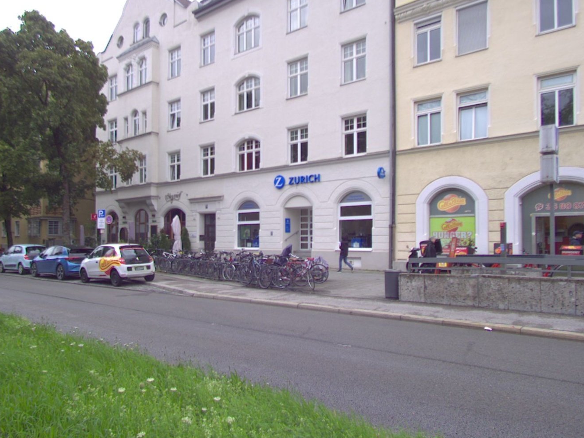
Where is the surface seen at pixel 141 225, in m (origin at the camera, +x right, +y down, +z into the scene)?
(-11.20, 0.46, 31.94)

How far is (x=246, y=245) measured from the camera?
1097 inches

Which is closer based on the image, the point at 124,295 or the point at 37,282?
the point at 124,295

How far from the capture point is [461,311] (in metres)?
9.81

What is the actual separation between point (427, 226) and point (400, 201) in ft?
5.12

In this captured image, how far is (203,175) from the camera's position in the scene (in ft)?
92.5

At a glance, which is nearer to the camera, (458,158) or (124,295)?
(124,295)

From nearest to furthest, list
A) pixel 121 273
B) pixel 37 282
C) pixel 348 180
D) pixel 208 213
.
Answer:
pixel 121 273 → pixel 37 282 → pixel 348 180 → pixel 208 213

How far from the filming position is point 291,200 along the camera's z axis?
23817mm

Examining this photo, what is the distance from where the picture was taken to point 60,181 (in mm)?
24594

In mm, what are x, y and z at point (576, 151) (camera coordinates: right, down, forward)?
(9858, -2267, 16492)

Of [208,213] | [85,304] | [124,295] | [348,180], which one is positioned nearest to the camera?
[85,304]

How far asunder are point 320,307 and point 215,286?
5.48 meters

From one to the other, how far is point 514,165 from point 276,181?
11329 millimetres

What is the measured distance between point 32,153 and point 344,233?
1701 centimetres

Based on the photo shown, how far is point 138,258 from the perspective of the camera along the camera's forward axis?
16.5 meters

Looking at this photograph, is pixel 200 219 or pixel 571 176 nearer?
pixel 571 176

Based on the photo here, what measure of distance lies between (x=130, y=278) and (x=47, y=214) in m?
31.5

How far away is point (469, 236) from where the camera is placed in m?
18.6

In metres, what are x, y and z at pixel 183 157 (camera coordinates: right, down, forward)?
(-7.21, -3.99, 29.03)

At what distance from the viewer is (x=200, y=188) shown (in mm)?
27917

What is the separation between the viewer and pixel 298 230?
2494 cm

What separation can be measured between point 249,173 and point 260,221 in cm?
278
